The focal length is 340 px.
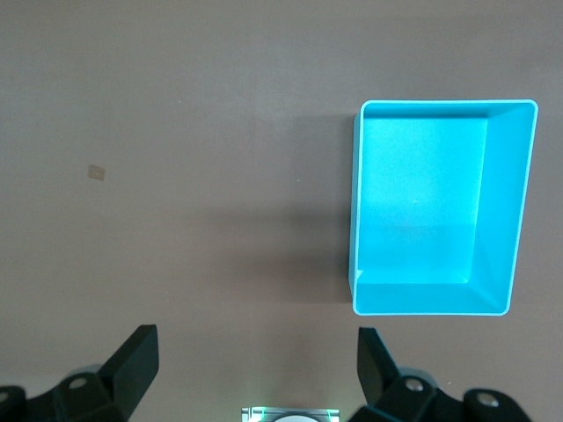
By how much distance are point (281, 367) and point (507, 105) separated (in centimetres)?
57.8

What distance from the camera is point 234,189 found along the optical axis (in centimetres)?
58.9

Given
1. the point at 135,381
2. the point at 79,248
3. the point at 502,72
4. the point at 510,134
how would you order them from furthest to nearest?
the point at 79,248
the point at 502,72
the point at 510,134
the point at 135,381

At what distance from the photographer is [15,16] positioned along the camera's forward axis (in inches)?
21.40

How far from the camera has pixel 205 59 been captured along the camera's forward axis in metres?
0.548

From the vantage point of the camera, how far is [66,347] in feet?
2.164

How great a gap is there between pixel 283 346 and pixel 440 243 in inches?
13.57

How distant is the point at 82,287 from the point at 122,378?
2.017 ft

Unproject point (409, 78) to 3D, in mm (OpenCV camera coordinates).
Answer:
(203, -216, 545)

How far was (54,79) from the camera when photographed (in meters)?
0.561

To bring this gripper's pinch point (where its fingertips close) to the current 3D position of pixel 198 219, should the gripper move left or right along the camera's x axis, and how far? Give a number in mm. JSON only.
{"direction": "left", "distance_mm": 140}

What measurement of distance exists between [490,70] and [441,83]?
79 millimetres

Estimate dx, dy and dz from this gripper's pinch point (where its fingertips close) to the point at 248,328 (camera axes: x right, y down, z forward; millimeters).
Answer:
(-56, 159, 476)

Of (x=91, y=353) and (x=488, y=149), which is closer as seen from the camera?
(x=488, y=149)

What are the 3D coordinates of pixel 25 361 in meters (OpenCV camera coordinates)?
(-0.511, 0.296, 0.668)

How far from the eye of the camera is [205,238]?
0.608m

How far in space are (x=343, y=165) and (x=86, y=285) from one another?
0.520m

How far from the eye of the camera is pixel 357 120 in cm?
50.7

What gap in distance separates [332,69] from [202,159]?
25.9 centimetres

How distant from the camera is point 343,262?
23.99 inches

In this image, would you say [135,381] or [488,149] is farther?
[488,149]

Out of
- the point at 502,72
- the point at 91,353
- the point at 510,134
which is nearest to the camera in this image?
the point at 510,134

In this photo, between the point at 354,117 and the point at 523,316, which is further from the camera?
the point at 523,316

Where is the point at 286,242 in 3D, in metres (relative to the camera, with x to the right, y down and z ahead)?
(0.004, 0.053, 0.605)

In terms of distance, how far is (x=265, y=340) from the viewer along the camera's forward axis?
0.644 meters

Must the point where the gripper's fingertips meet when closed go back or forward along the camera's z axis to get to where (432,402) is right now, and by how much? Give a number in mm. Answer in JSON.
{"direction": "back", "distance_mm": 65}

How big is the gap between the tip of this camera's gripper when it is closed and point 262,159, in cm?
44.1
